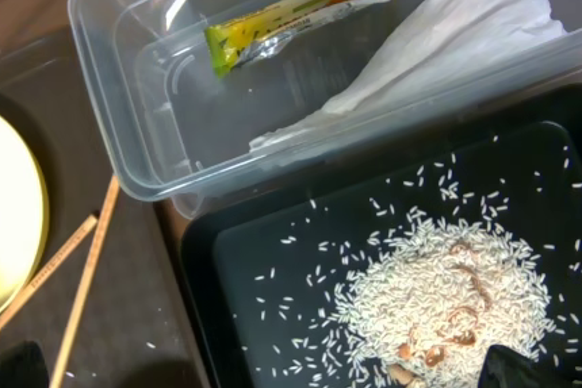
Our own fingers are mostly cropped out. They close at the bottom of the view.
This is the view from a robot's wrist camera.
The forward offset of the tray located at (x=573, y=125) from the gripper's fingertips along the gripper's pointing direction is 20.6 centimeters.
To line the gripper up with the tray located at (x=573, y=125), it should move 19.8 centimeters right and 1.3 centimeters up.
The TCP must translate sideways to align with the wooden chopstick located at (x=88, y=225), by 13.0 centimeters left.
